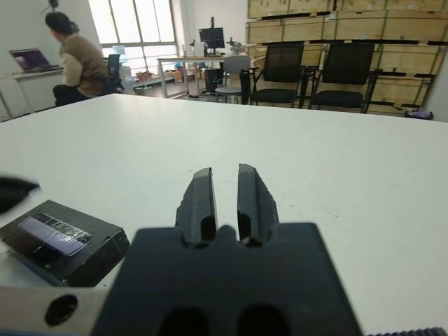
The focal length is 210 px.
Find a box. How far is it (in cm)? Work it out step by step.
Position in the image: (71, 248)
Opposite edges: (47, 281), (75, 210)
Span in the image = sqrt((75 - 47)^2 + (281 - 210)^2) = 76 px
Real span ≈ 6.5 cm
Depth = focal length * real span / span in the image = 210 * 6.5 / 76 = 18.0 cm
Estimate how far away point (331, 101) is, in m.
1.780
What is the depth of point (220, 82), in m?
3.382
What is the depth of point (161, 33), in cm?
428.3
